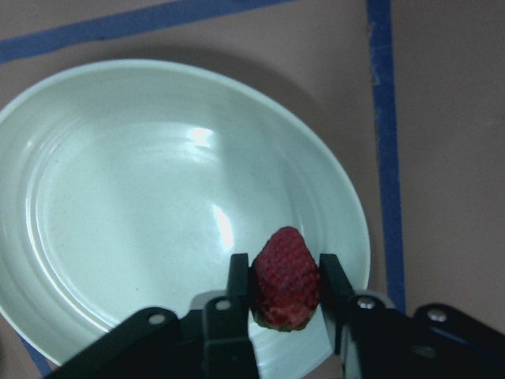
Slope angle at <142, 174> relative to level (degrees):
1
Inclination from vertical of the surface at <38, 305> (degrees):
63
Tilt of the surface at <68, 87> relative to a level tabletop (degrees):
32
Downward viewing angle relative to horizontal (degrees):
65
